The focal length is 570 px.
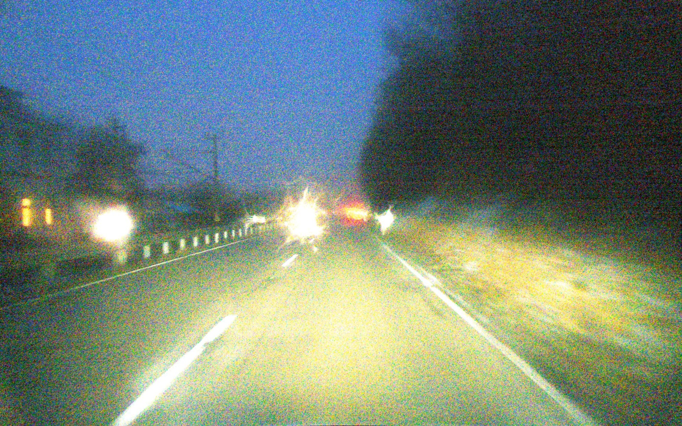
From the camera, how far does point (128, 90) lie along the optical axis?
628 inches

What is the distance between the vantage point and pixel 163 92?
1615 centimetres

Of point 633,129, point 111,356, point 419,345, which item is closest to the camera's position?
point 111,356

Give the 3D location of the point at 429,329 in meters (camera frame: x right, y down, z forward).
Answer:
(1.09, 1.50, 7.50)

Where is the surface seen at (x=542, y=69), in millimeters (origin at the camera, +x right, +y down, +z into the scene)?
(5015, -3411, 14665)

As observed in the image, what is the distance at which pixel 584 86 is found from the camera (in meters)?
13.5

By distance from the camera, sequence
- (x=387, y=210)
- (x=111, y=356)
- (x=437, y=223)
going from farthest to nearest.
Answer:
1. (x=387, y=210)
2. (x=437, y=223)
3. (x=111, y=356)

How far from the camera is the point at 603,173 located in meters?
12.6

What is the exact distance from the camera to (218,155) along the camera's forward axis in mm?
39223

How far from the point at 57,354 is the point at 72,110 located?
11056 millimetres

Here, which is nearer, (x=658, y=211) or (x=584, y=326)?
(x=584, y=326)

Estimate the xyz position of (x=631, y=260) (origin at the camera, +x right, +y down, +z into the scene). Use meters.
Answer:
(3.88, 0.66, 7.81)

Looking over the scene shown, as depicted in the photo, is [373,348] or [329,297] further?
[329,297]

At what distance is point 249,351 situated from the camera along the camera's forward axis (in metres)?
6.42

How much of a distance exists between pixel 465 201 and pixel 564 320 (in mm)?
19731

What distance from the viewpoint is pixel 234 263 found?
1705 cm

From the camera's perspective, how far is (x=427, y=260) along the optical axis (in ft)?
52.8

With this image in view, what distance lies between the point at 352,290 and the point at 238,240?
2013 centimetres

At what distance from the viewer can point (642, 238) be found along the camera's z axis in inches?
304

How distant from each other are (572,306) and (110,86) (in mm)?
13117

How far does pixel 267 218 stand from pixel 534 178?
25084 millimetres

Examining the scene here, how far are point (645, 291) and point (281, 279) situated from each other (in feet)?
25.4

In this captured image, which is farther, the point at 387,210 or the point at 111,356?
the point at 387,210
